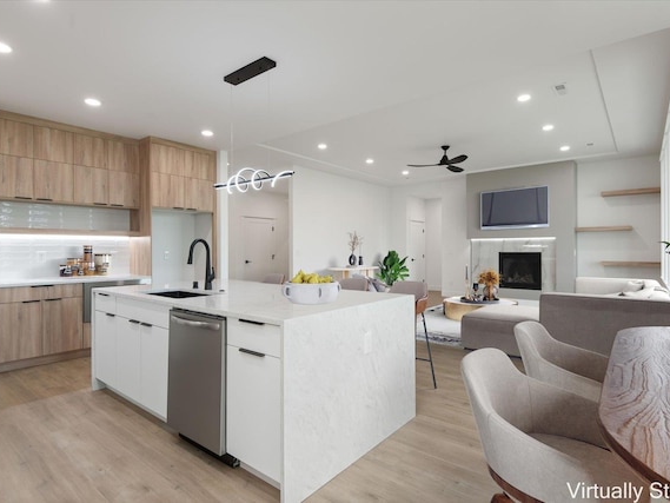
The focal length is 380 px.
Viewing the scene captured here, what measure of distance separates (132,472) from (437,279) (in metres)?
9.73

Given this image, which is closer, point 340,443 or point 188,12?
point 340,443

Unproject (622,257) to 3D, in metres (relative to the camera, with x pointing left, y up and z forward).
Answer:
(-5.43, -0.11, 7.03)

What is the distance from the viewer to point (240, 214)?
903 cm

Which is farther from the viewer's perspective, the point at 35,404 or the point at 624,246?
the point at 624,246

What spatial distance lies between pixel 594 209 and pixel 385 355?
7028 mm

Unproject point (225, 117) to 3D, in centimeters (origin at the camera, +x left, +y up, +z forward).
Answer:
(130, 159, 448)

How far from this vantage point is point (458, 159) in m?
5.80

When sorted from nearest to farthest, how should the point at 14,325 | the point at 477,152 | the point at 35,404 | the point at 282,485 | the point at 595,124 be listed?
the point at 282,485 → the point at 35,404 → the point at 14,325 → the point at 595,124 → the point at 477,152

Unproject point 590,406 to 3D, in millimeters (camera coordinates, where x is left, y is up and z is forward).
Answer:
(-906, -551, 1320)

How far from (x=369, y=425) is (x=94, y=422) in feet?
6.48

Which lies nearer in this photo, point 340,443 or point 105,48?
point 340,443

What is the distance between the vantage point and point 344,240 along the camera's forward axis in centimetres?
877

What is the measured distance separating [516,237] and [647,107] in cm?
365

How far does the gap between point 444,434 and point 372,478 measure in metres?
0.70

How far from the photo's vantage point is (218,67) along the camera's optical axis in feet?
10.8

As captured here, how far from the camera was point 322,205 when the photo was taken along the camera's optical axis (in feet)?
26.7

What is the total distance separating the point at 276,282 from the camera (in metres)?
4.74

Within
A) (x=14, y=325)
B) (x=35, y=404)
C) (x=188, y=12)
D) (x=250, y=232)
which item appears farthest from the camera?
(x=250, y=232)

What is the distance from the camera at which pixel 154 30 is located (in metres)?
2.71

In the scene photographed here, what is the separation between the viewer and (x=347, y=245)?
887 centimetres

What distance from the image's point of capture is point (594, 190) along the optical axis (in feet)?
24.0

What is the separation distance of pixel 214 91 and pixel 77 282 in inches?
108
